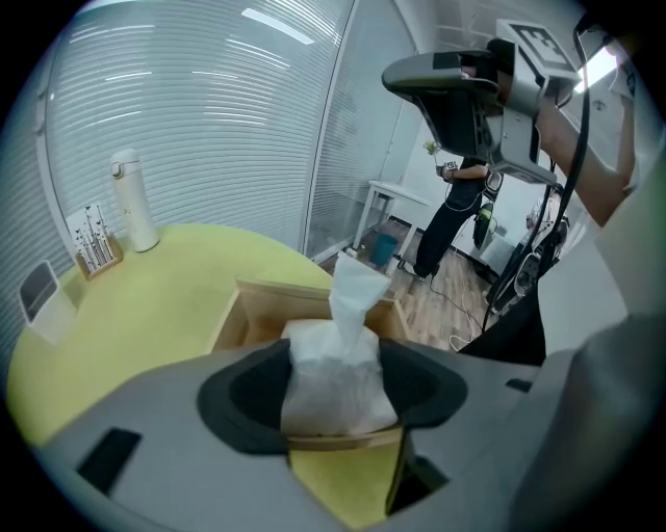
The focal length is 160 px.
**Which one's nearer, the tissues near (338, 347) or the point at (333, 231)? Answer in a sentence.**
Of the tissues near (338, 347) and the point at (333, 231), the camera is closer to the tissues near (338, 347).

**I'd like to know which is nearer the camera: the point at (218, 255) or the point at (313, 166). Answer in a sentence.**
Comparing the point at (218, 255) with the point at (313, 166), the nearer to the camera is the point at (218, 255).

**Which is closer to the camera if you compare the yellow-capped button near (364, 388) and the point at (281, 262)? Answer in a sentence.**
I can't see the yellow-capped button here.

